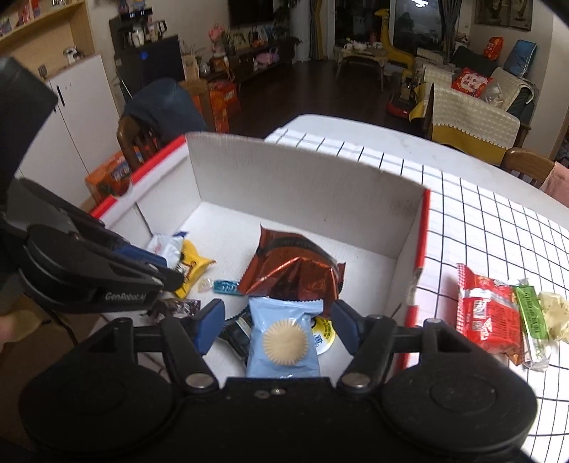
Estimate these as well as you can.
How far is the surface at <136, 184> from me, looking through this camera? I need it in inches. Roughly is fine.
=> ~10 in
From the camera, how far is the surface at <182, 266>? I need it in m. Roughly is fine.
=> ~0.27 m
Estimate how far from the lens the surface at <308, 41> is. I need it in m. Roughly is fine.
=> ~3.57 m
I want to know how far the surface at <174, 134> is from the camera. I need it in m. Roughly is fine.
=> ~0.70 m
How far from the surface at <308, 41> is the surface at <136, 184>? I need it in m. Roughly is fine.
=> ~4.81 m
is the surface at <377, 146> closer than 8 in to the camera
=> no
